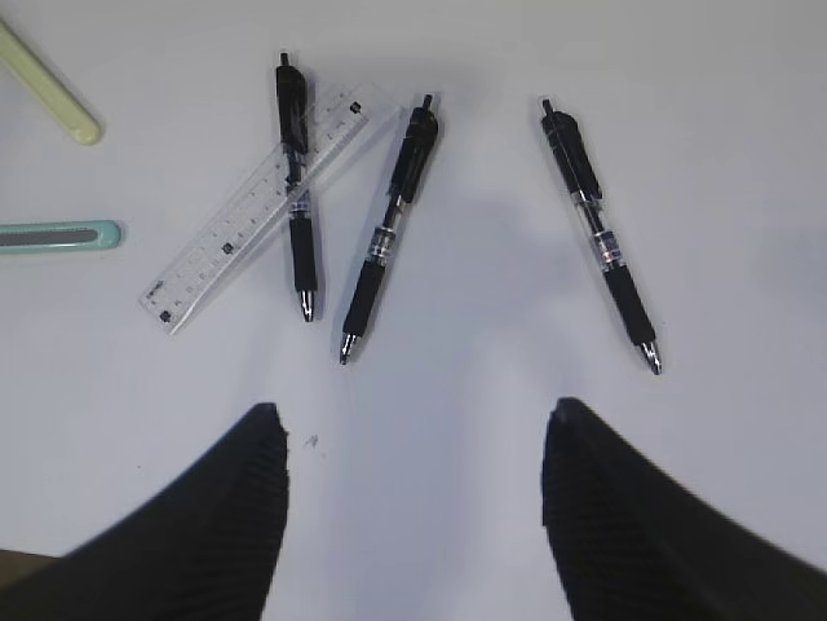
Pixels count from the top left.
the move, not forward, that aims the claw at the ruler at (345, 113) (centimetres)?
left: 2.9 cm, then up: 1.9 cm

What's the distance between the gripper's fingertips and the yellow knife at (16, 54) (centimetres)?
approx. 36.7 cm

How far forward, along the gripper's axis, is the ruler at (345, 113) from the tips of the jaws (centimetres)?
approx. 23.7 cm

